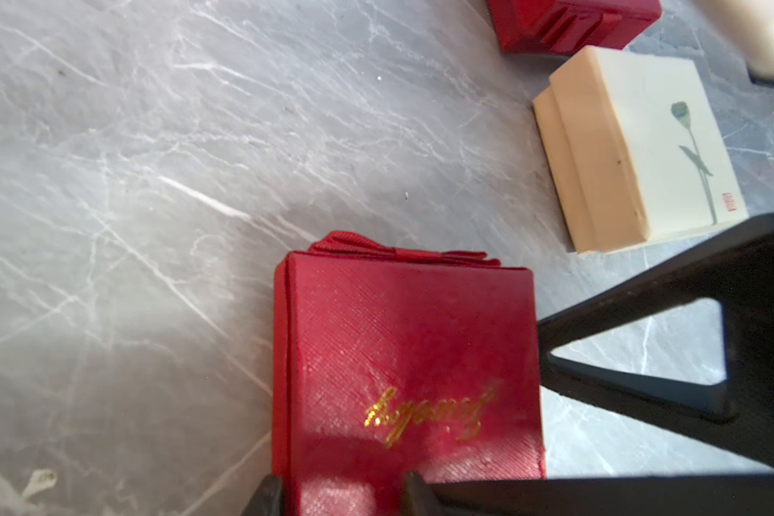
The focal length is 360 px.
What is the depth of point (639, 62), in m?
0.175
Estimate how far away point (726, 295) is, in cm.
9.7
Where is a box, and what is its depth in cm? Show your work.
Pixel: (635, 149)
Opposite edges: (608, 49), (663, 241)
Apparent span = sqrt((663 - 608)^2 + (241 - 49)^2) = 200 px
Real span ≈ 8.7 cm
Depth = focal length * real span / apparent span = 360 * 8.7 / 200 = 15.7 cm
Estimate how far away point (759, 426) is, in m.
0.104
